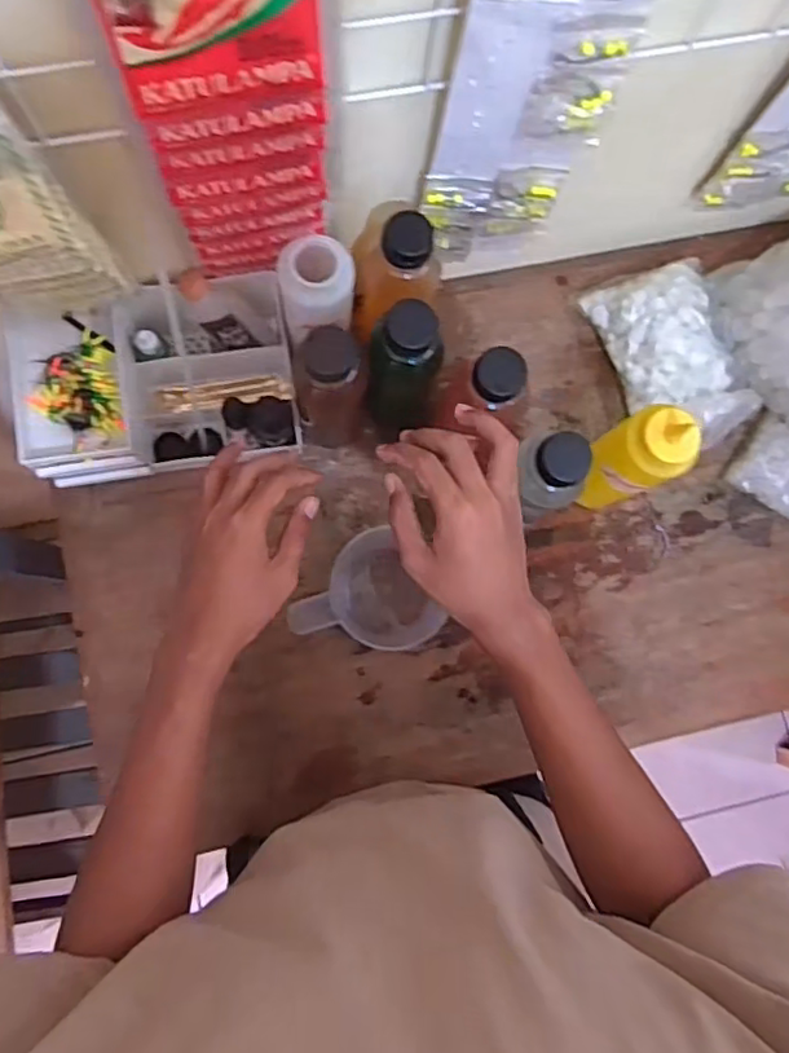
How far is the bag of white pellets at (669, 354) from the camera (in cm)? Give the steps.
Opposite edges: (631, 276), (711, 448)
Physical span ≈ 18.9 cm
Apparent span = √((711 − 631)² + (448 − 276)²) = 190 px
Focal length ≈ 720 px
Depth = focal length × physical span / apparent span = 720 × 18.9 / 190 = 71.6 cm
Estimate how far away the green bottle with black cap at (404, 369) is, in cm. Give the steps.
Opposite edges: (400, 300), (395, 439)
Physical span ≈ 12.2 cm
Apparent span = √((400 − 395)² + (439 − 300)²) = 139 px
Depth = focal length × physical span / apparent span = 720 × 12.2 / 139 = 63.2 cm
